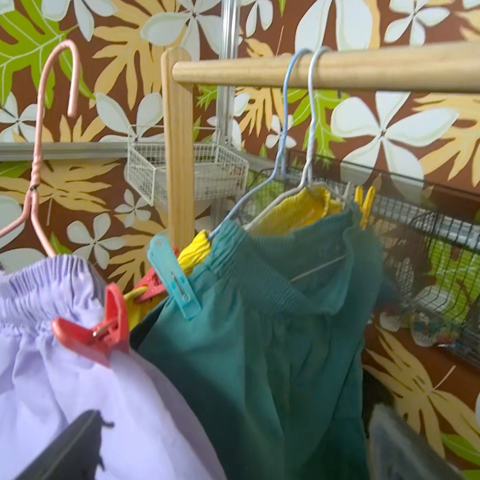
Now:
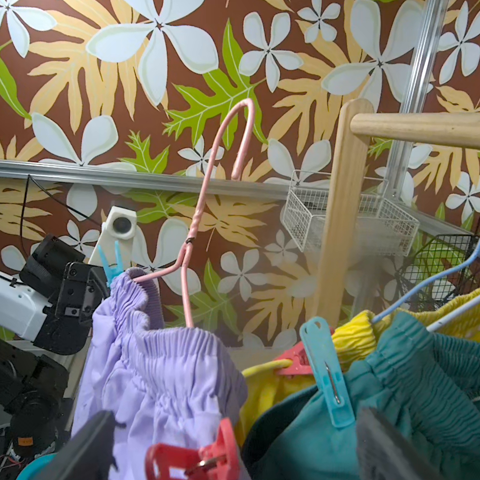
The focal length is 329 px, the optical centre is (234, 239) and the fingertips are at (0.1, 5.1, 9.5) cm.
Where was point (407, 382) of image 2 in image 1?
[236, 271]
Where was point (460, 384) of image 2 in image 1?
[276, 268]
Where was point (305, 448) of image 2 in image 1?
[167, 340]
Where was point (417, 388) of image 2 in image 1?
[244, 275]
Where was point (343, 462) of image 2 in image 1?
[198, 340]
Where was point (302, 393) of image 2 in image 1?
[159, 306]
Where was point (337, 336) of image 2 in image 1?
[183, 255]
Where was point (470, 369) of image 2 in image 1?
[283, 257]
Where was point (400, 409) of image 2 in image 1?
[233, 292]
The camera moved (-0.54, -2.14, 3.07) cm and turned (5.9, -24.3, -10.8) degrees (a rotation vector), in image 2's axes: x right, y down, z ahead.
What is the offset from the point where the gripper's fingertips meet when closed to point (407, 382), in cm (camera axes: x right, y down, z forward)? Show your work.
In image 1: (236, 271)
Lens distortion: small, but non-square pixels can throw off triangulation
Estimated depth ≈ 19.4 cm
Right of the camera ≈ 10.2 cm
Down from the camera ≈ 7.8 cm
Offset = (right, down, depth) - fingertips = (10.2, 7.8, 19.4) - (0.1, 5.1, 9.5) = (10.1, 2.7, 9.9) cm
Is that point where the fingertips would close? no
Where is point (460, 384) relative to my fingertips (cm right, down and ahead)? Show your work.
In image 1: (276, 268)
Lens distortion: small, but non-square pixels can throw off triangulation
Estimated depth ≈ 25.5 cm
Right of the camera ≈ 17.6 cm
Down from the camera ≈ 10.5 cm
Offset = (right, down, depth) - fingertips = (17.6, 10.5, 25.5) - (0.1, 5.1, 9.5) = (17.5, 5.4, 16.0) cm
Is that point where the fingertips would close? no
